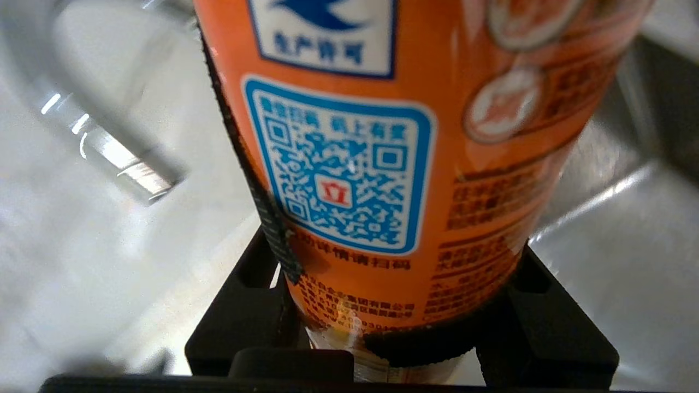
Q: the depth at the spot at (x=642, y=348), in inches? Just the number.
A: 14.9
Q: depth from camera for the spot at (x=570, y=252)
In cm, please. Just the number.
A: 46.7
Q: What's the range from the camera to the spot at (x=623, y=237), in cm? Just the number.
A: 43.1
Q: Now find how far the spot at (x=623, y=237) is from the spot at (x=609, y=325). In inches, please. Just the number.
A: 4.2
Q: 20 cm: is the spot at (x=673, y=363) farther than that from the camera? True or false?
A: true
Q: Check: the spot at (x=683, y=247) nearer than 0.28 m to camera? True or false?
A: false
